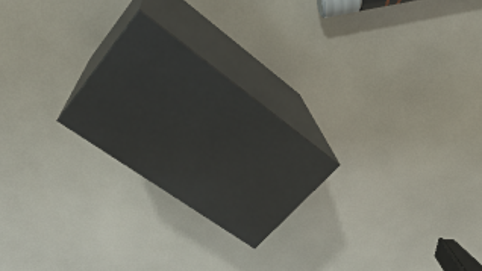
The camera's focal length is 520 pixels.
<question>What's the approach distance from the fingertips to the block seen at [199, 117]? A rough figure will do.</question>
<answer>4cm</answer>
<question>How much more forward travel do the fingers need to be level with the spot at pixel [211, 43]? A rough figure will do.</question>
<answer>7cm</answer>
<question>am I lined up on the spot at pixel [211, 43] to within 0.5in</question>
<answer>No</answer>
